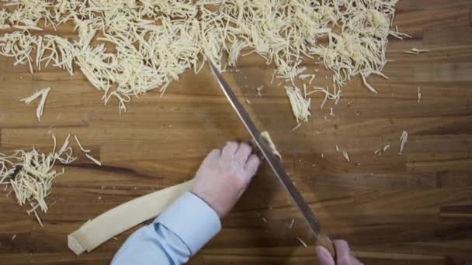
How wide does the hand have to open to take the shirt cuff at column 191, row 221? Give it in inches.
About 4 inches.

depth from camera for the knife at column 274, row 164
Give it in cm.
The depth is 119 centimetres.

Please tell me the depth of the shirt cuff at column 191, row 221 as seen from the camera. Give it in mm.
That's 1165 millimetres.

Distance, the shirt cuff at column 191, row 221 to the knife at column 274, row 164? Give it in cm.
Roughly 17 centimetres in a straight line.

